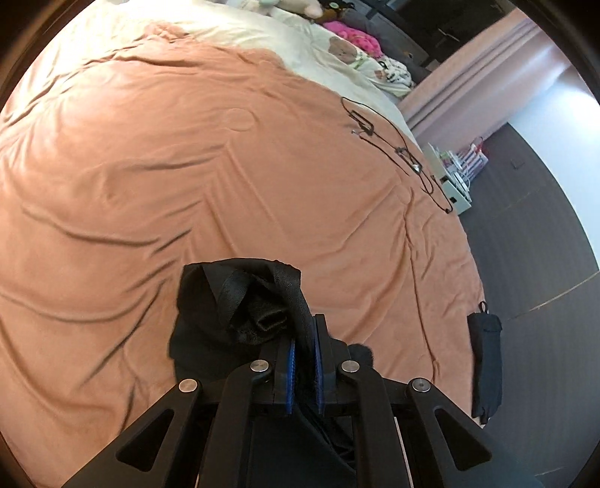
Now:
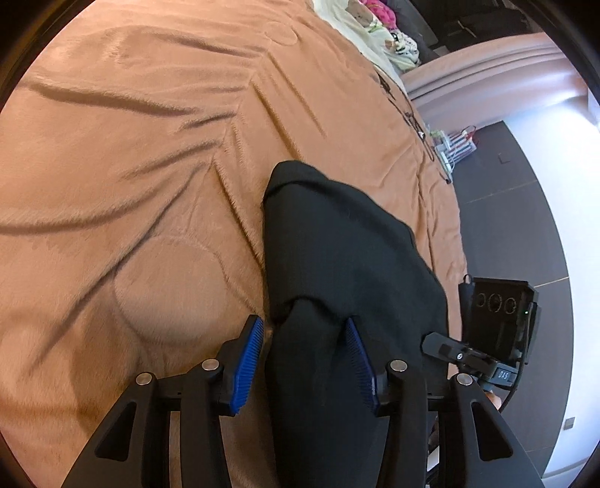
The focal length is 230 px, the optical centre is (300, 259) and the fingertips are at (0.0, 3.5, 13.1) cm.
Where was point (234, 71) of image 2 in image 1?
[189, 188]
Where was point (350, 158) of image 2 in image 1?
[301, 235]
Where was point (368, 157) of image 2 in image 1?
[328, 222]
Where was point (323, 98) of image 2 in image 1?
[276, 180]
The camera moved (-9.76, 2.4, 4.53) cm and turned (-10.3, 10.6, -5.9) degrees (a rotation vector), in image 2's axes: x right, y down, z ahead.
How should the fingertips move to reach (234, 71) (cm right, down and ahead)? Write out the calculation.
In image 1: (189, 188)
Lens distortion: significant, but it mostly cancels in the depth
With the camera's turn undone = (189, 188) rotated by (10.3, -10.6, 5.9) degrees = (130, 111)
Disparity in x = 130 - 234 = -104 px
Pixels from centre = 130 - 300 = -170 px
Depth = (focal length · move right - pixels from centre · move ahead) / disparity = (230 · (-9.76) - (-170) · 4.53) / (-104) = (-2244.8 - (-770.1)) / (-104) = -1474.7 / (-104) = 14.2 cm
Right of the camera ≈ -5.7 cm
Down from the camera ≈ -16.2 cm
Offset = (right, down, depth) - fingertips = (-5.7, -16.2, 14.2) - (0.0, 3.5, 13.1) = (-5.7, -19.7, 1.1) cm
Between the fingers? no
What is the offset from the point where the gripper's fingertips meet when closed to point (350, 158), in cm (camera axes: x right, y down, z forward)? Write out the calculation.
In image 1: (301, 235)
Lens distortion: small
With the camera's turn undone = (301, 235) rotated by (10.3, -10.6, 5.9) degrees = (262, 189)
Disparity in x = 262 - 350 = -88 px
Pixels from centre = 262 - 300 = -38 px
Depth = (focal length · move right - pixels from centre · move ahead) / disparity = (230 · (-9.76) - (-38) · 4.53) / (-88) = (-2244.8 - (-172.14)) / (-88) = -2072.66 / (-88) = 23.6 cm
Right of the camera ≈ 5.6 cm
Down from the camera ≈ -11.3 cm
Offset = (right, down, depth) - fingertips = (5.6, -11.3, 23.6) - (0.0, 3.5, 13.1) = (5.6, -14.8, 10.5) cm
Between the fingers? no
